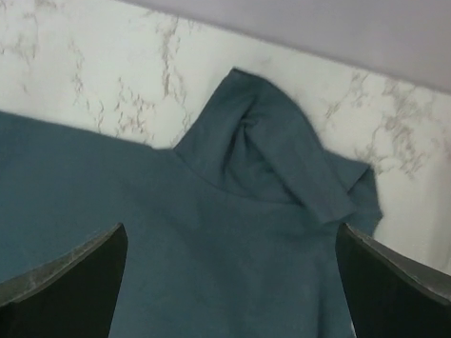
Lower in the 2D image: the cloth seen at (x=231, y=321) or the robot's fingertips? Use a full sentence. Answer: The cloth seen at (x=231, y=321) is lower in the 2D image.
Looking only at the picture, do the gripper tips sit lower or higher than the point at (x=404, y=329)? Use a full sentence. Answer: The gripper tips are higher in the picture.
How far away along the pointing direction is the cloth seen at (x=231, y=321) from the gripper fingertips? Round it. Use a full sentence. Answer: Projected onto the approach axis, the distance from the fingertips to the cloth seen at (x=231, y=321) comes to 4 centimeters.
